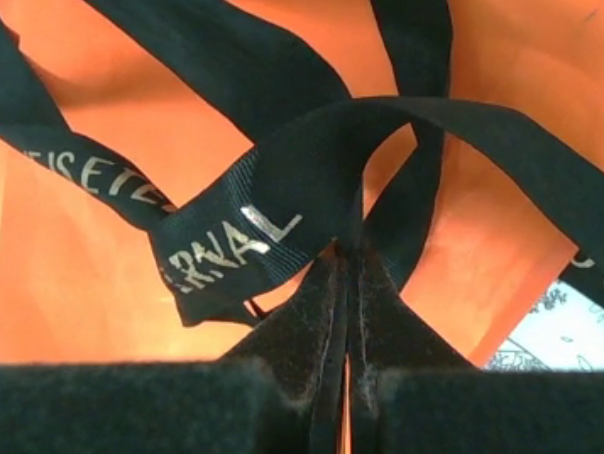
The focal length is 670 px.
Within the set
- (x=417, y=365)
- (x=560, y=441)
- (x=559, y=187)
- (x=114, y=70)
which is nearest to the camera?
(x=560, y=441)

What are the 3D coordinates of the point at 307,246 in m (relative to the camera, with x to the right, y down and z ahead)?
(0.001, 0.004, 0.140)

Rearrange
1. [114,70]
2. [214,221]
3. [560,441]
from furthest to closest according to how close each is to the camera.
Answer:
1. [114,70]
2. [214,221]
3. [560,441]

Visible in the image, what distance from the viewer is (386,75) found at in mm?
198

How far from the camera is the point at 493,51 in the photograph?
0.186 meters

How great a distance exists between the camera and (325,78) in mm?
201

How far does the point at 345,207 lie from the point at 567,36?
3.48 inches

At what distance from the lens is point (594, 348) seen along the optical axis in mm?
229

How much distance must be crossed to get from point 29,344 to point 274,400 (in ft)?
0.737

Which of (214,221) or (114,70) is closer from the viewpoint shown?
(214,221)

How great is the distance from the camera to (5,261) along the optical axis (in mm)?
242

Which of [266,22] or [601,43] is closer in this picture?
[601,43]

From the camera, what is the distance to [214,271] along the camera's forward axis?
15.0 centimetres

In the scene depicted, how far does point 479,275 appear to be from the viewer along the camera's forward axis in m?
0.198

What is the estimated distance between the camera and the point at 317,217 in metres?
0.142

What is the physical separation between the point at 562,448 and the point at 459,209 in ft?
0.549

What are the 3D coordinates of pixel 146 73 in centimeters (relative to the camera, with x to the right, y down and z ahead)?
(-5.0, -5.0, 21.6)

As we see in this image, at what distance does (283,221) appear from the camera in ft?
0.454

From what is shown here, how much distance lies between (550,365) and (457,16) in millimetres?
129

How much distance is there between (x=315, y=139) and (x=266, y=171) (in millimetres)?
14

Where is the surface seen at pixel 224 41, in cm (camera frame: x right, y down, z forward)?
(-2.4, -5.8, 20.6)

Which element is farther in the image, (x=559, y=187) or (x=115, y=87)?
(x=115, y=87)

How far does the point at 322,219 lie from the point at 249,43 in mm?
85
